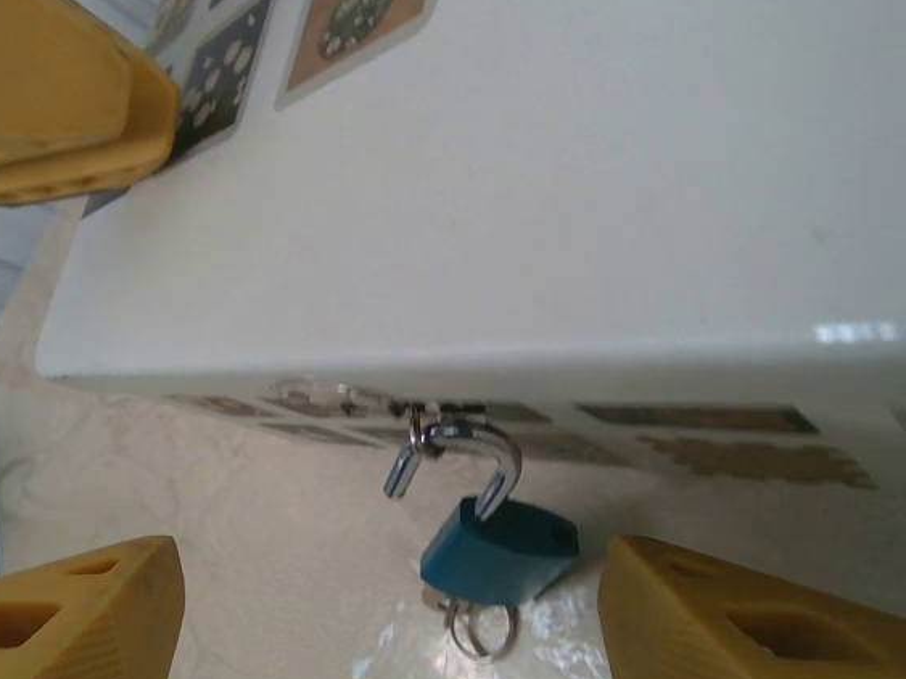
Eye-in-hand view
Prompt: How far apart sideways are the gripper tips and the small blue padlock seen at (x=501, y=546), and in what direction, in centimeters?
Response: right by 2.0

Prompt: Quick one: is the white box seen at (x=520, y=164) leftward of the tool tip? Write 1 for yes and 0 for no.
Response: 0

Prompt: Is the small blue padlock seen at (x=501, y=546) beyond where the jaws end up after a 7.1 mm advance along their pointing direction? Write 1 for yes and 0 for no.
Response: 1

